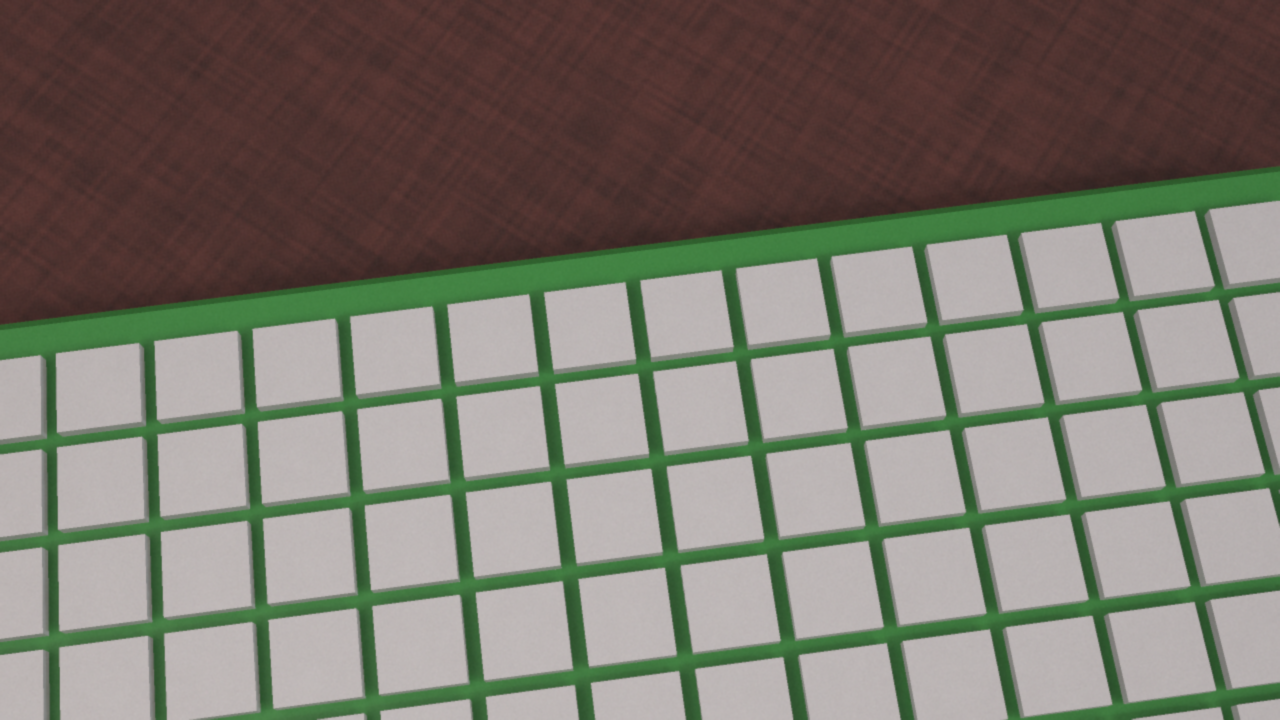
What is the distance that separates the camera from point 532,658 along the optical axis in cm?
28.2

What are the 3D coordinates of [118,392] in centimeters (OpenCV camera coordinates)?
(-10.0, 0.6, 29.9)

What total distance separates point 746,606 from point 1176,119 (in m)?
0.147

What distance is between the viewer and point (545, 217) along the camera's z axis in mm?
331

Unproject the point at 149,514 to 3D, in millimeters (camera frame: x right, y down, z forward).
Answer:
(-93, 29, 295)

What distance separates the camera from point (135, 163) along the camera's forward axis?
1.102 feet

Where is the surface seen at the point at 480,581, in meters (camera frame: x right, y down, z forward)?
(-0.030, 0.041, 0.290)

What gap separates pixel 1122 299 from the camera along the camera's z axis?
12.09 inches

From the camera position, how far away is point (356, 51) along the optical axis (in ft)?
1.130

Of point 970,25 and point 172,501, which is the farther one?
point 970,25

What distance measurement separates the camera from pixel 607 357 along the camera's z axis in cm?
30.1

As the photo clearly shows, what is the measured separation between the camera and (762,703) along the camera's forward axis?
0.917ft

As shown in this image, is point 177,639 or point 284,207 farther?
point 284,207

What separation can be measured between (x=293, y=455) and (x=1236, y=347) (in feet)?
0.600

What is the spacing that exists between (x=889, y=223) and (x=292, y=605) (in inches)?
5.42

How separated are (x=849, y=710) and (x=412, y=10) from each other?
0.180 meters

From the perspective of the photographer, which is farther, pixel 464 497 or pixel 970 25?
pixel 970 25

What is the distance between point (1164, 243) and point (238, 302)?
0.601 feet

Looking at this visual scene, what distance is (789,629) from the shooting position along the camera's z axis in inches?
11.29

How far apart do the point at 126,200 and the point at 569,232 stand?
9.5cm

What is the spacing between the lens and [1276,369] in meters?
0.299
